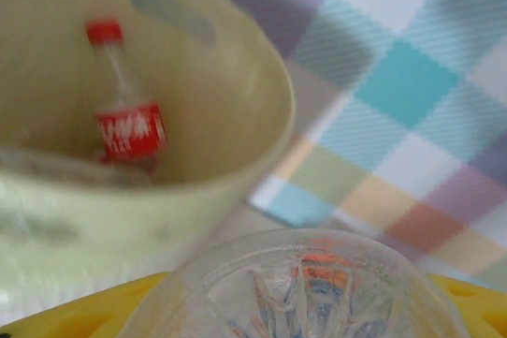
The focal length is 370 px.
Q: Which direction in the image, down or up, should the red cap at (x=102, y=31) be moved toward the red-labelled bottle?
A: down
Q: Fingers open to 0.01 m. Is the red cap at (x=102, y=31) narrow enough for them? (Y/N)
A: N
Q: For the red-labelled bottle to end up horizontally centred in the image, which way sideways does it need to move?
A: right
